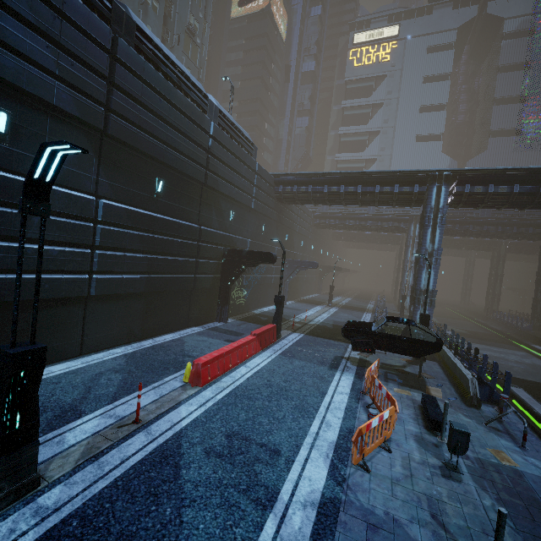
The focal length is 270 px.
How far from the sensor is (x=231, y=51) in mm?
53531

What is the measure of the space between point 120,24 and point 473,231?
1425 inches

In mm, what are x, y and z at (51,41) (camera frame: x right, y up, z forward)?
(-6595, 6875, 8133)

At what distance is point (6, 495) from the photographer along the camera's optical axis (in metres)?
4.19

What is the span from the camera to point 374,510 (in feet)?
16.2

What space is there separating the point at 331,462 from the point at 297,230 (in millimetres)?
27639

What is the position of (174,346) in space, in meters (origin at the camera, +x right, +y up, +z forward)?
(-4.40, -3.47, 12.41)

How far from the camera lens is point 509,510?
5.27 metres

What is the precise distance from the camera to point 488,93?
56.0 m

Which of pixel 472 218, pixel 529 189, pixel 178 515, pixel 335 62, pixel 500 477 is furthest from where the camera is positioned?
pixel 335 62

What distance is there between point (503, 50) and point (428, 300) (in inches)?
2450

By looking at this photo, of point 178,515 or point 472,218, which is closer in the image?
point 178,515

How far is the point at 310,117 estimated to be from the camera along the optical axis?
62438mm

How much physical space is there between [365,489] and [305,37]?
77.8 metres

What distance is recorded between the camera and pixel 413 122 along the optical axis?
56.1 m

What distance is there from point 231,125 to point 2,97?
494 inches

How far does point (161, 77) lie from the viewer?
11.8m

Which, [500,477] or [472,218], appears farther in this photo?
[472,218]

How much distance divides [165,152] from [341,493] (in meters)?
13.6

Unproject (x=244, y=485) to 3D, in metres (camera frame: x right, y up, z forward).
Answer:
(-0.49, -4.11, 5.17)

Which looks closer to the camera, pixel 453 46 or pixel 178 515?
pixel 178 515

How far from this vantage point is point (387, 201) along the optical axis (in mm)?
21672

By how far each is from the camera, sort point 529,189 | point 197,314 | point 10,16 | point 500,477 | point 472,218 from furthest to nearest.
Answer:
point 472,218
point 529,189
point 197,314
point 10,16
point 500,477
